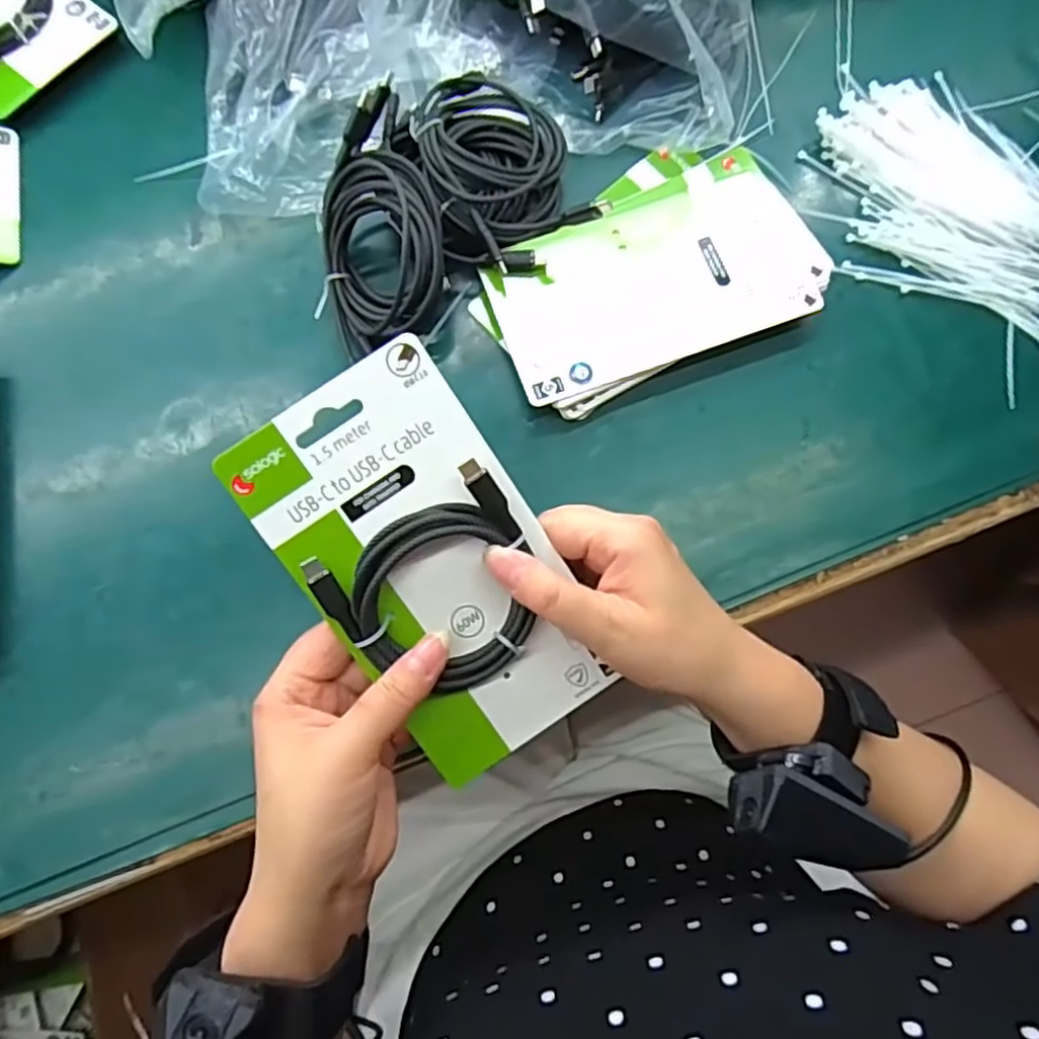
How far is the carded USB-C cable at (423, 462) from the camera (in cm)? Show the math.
Edge pixels: (309, 394), (540, 733)
Physical size ≈ 17.6 cm
Size in pixels = sqrt((540 - 309)^2 + (733 - 394)^2) = 410 px
Focal length ≈ 700 px
Distance from the camera = focal length * physical size / size in pixels = 700 * 17.6 / 410 = 30.0 cm
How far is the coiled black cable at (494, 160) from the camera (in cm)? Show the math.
Edge pixels: (443, 81), (533, 268)
Physical size ≈ 12.2 cm
Size in pixels = sqrt((533 - 443)^2 + (268 - 81)^2) = 208 px
Distance from the camera = focal length * physical size / size in pixels = 700 * 12.2 / 208 = 41.1 cm
